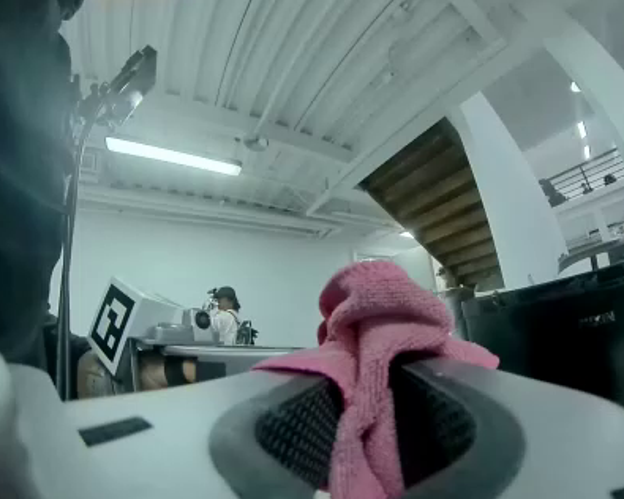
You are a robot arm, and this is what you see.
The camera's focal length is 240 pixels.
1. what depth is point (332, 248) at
3.94m
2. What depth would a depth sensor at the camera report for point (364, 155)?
2.13m
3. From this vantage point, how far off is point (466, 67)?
1.13m
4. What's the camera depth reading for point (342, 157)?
2.33m
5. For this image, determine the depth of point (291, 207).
3.54m
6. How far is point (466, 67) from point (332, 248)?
3.14m
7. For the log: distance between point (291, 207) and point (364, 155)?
1.64m
